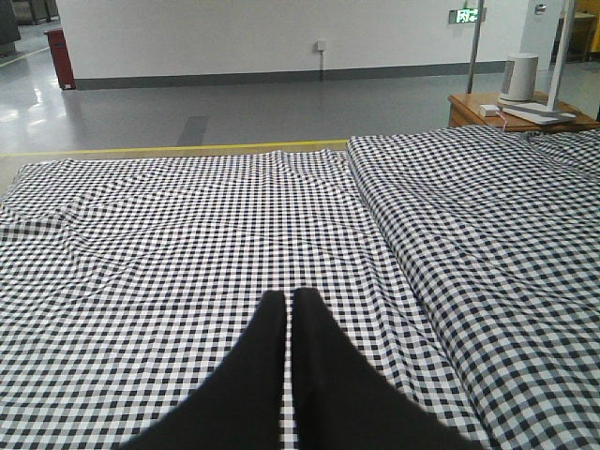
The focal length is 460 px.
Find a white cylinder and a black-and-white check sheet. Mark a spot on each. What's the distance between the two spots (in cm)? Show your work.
White cylinder: pixel (519, 72), depth: about 178.5 cm
Black-and-white check sheet: pixel (138, 262), depth: about 94.1 cm
Gap across the image: about 134.3 cm
Depth gap = 178.5 - 94.1 = 84.4 cm
Distance = sqrt(gap across the image^2 + depth gap^2) = sqrt(134.3^2 + 84.4^2) = 158.6 cm
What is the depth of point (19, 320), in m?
0.808
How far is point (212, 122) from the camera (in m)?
3.445
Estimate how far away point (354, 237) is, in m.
1.002
